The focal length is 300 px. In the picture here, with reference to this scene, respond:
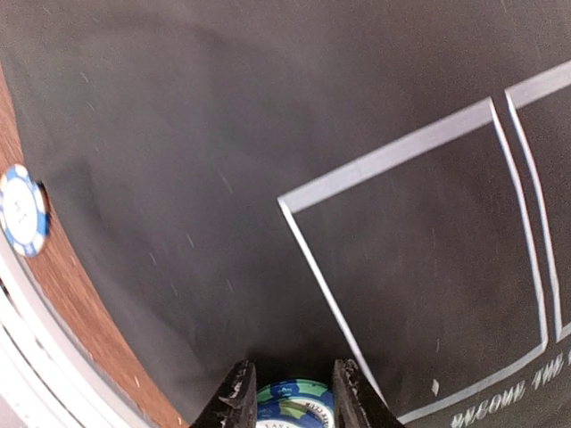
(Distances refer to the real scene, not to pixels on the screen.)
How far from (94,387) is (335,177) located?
0.147 m

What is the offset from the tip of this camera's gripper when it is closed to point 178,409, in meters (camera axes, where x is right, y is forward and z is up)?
(-0.046, 0.006, -0.024)

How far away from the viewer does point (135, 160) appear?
8.3 centimetres

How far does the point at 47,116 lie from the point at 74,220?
42mm

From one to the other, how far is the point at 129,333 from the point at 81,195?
51 millimetres

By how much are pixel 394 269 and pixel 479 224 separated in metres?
0.030

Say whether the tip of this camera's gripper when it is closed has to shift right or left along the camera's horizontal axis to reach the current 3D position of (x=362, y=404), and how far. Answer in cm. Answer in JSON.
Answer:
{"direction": "right", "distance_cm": 1.7}

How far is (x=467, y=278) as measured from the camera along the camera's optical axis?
0.081 m

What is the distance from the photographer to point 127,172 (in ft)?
0.275

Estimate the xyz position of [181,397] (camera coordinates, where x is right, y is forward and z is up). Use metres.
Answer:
(-0.041, 0.096, -0.071)

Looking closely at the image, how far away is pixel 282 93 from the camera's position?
0.254 ft

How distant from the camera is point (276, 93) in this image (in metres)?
0.078

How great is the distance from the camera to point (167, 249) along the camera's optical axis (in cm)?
8.6

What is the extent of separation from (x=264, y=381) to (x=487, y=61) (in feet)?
0.412

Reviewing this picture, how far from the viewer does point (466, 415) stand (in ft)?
0.287

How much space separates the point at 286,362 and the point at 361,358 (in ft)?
0.080

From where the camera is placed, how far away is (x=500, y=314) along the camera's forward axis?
0.081 meters

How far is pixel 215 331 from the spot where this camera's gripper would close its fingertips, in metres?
0.030

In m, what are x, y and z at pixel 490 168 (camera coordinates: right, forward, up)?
(0.059, 0.075, 0.013)

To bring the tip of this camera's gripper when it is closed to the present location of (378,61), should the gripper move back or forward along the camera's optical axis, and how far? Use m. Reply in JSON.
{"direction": "back", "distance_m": 0.018}

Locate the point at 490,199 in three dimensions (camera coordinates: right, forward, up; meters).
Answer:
(0.060, 0.077, 0.004)

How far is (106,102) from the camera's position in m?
0.081
